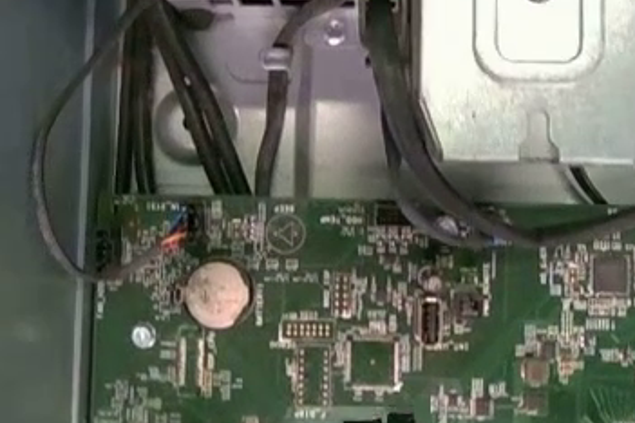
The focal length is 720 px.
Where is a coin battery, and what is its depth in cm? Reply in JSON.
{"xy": [216, 293], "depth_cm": 22.0}
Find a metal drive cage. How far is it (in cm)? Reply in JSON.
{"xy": [540, 2], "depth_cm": 14.8}
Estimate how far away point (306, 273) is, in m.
0.226
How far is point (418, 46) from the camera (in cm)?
14.9
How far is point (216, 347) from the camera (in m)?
0.225
